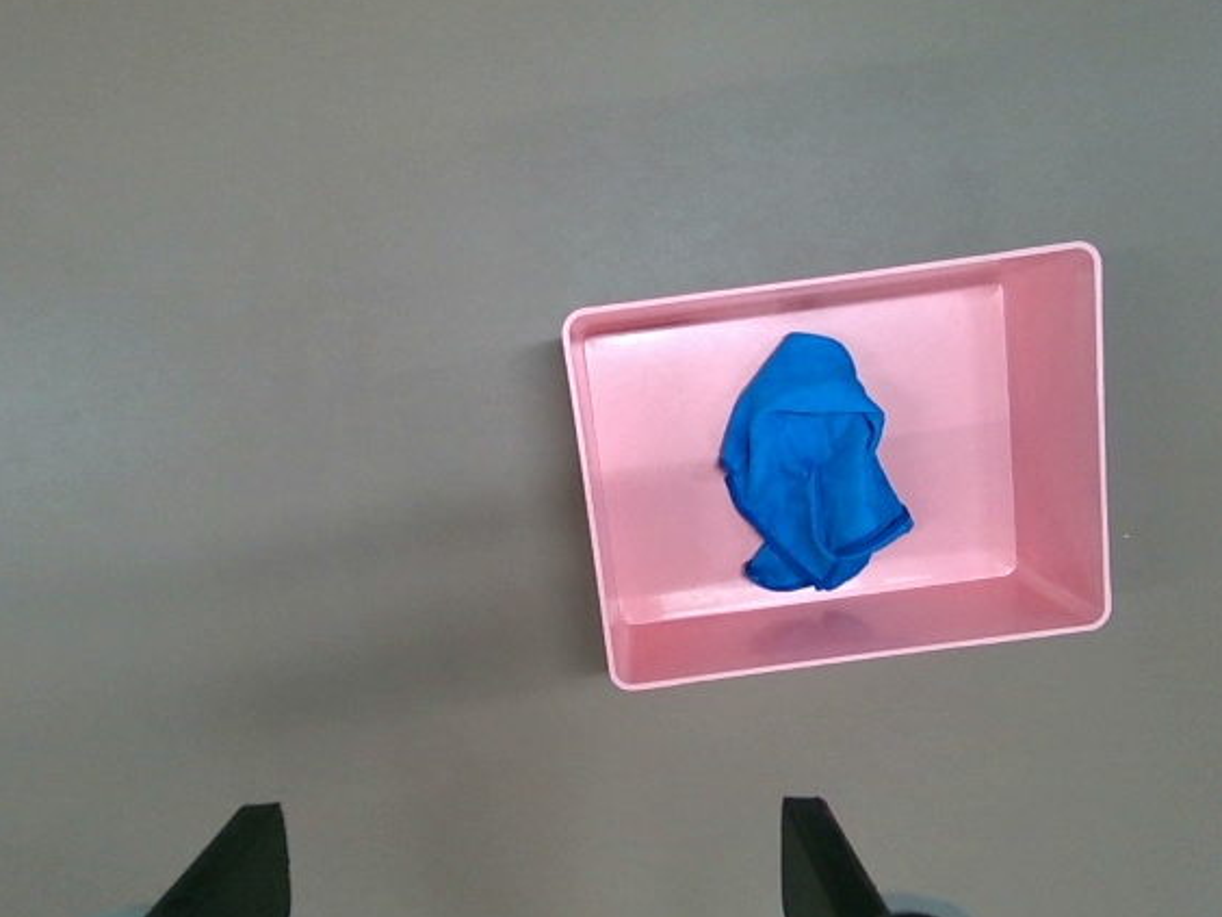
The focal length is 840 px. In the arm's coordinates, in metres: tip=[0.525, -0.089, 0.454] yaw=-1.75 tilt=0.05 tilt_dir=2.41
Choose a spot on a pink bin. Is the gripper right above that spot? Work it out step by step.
Pink bin: pixel (599, 510)
Spot straight below the gripper: (585, 492)
Offset right in the image ≈ 0.010 m
Offset up in the image ≈ -0.005 m
Image right, in the arm's axes = (cos(yaw), sin(yaw)) = (cos(-1.75), sin(-1.75)) = (-0.178, -0.984)
Image up, in the arm's axes = (-sin(yaw), cos(yaw)) = (0.984, -0.178)
Move = offset right × image right + offset up × image up = 0.010 × (-0.178, -0.984) + (-0.005) × (0.984, -0.178) = (-0.007, -0.009) m
Target = tip + move = (0.525, -0.089) + (-0.007, -0.009) = (0.518, -0.098) m
Distance to move = √((-0.007)² + (-0.009)²) = 0.011 m
Lined up (within 0.02 m)? 0.011 < 0.02, so yes
